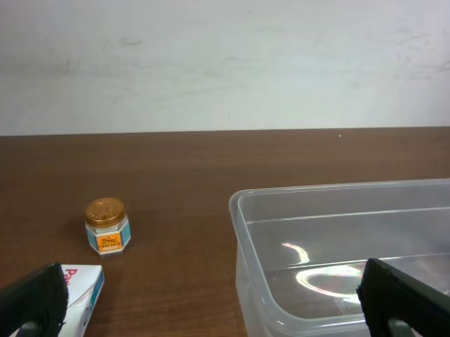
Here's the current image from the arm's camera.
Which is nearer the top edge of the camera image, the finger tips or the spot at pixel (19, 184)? The spot at pixel (19, 184) is closer to the top edge than the finger tips.
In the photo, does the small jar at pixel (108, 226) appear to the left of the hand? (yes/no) yes
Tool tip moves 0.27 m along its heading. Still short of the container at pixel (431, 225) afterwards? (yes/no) no
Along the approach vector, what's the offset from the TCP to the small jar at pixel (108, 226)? About 17.7 cm.
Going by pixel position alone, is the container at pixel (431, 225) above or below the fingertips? The container at pixel (431, 225) appears above the fingertips in the image.
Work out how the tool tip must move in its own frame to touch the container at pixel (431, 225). It's 23.5 cm to the right, 12.8 cm down and 20.0 cm forward in the gripper's frame.
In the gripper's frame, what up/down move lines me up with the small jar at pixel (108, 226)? The up/down move of the end effector in its own frame that lines it up with the small jar at pixel (108, 226) is 11.3 cm down.
